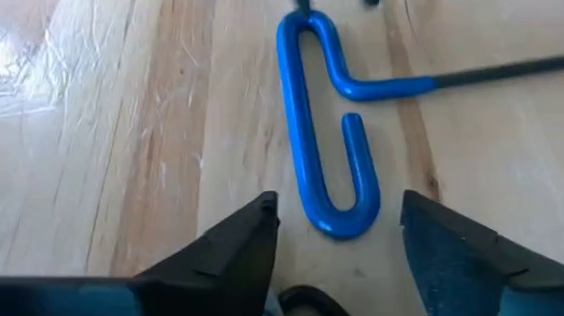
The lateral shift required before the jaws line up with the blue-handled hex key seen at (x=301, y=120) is 1.4 centimeters to the left.
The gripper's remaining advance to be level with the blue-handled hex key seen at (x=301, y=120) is 3.2 centimeters.
